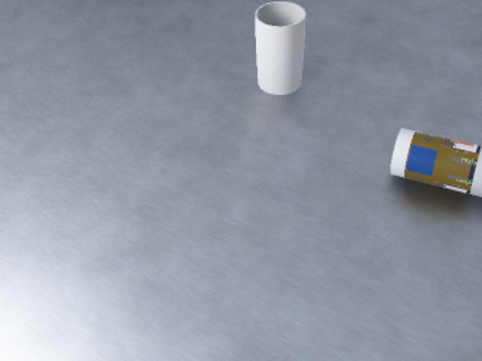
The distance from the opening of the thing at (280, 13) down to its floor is 3.9 inches.
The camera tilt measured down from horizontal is 43°.
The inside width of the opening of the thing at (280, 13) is 2.3 inches.
